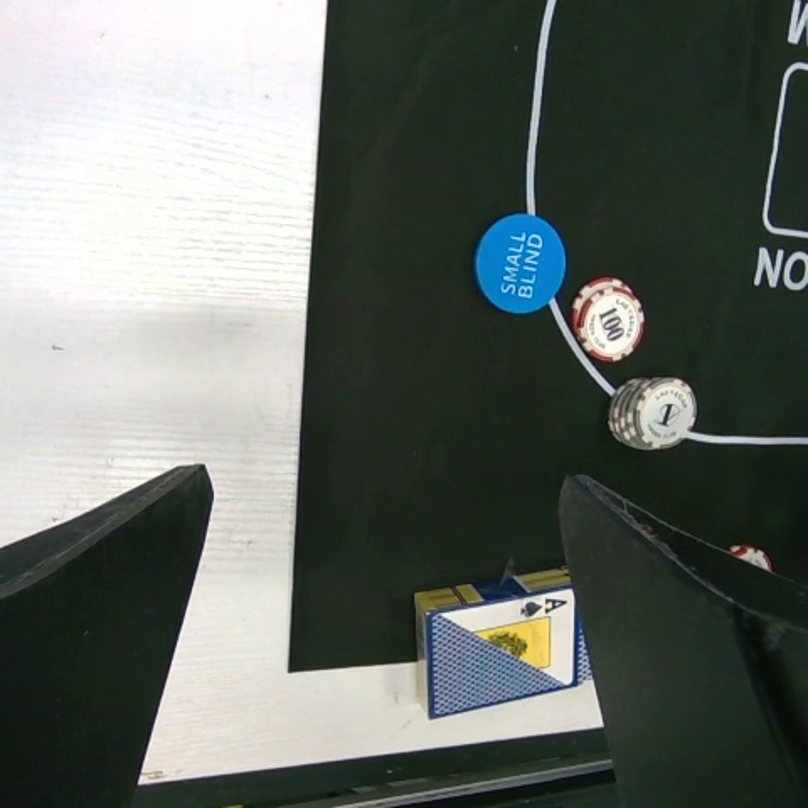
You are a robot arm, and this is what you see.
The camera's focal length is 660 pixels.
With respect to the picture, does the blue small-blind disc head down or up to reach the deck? down
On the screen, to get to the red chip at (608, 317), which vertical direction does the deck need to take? up
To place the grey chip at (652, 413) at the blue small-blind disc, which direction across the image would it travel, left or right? left
